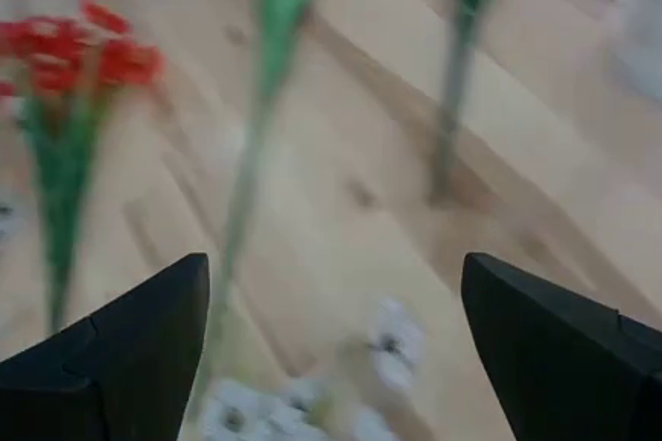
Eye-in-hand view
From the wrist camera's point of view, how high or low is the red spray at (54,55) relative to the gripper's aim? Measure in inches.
1.1 in up.
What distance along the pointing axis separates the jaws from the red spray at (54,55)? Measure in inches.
10.3 in ahead.
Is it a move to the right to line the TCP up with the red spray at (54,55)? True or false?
false
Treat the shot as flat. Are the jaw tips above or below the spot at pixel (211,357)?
In the shot, the jaw tips are above the spot at pixel (211,357).
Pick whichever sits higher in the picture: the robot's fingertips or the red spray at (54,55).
In the picture, the red spray at (54,55) appears higher than the robot's fingertips.
